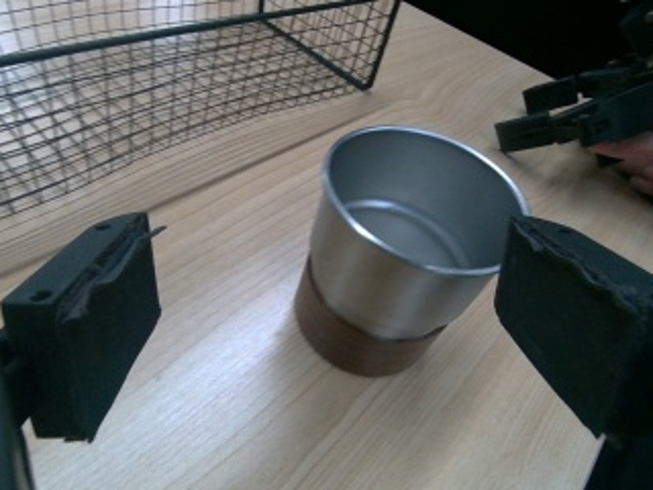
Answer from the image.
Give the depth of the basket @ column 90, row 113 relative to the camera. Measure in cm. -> 27.8 cm.
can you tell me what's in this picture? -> a metal cup with a brown base sits on a light wooden table between two dark gripper fingers, with a black wire basket behind it and part of another gripper and a hand at the right.
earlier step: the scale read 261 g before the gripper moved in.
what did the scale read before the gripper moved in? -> 261 g
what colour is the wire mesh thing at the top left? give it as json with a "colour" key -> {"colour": "black"}
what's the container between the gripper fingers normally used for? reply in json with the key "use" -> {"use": "holding drinks"}
